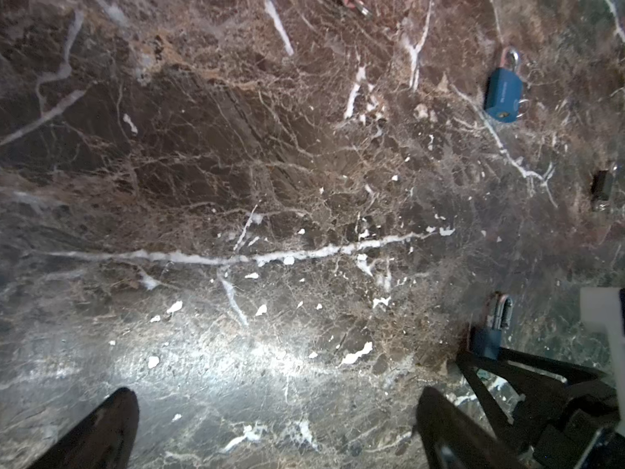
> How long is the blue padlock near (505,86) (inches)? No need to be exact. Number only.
3
